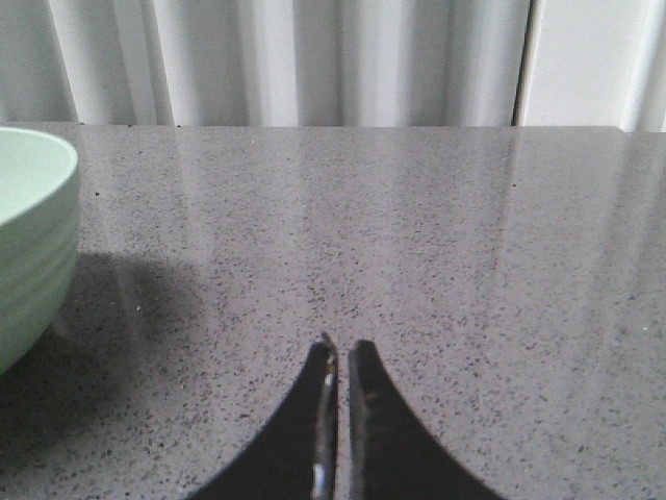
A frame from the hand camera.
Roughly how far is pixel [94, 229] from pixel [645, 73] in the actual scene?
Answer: 599 millimeters.
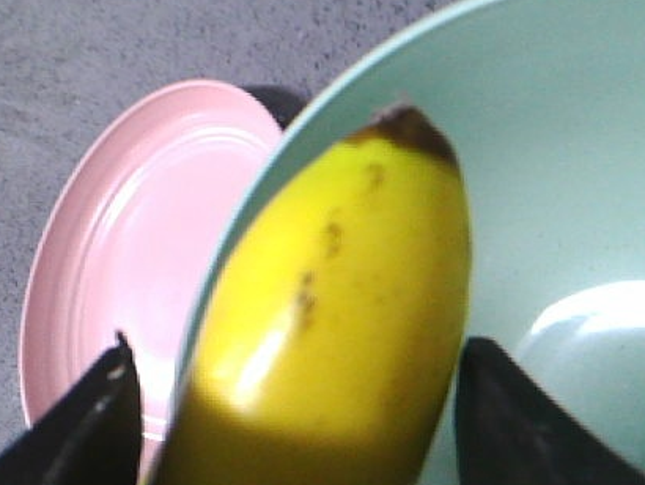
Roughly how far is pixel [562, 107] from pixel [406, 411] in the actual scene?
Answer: 125 millimeters.
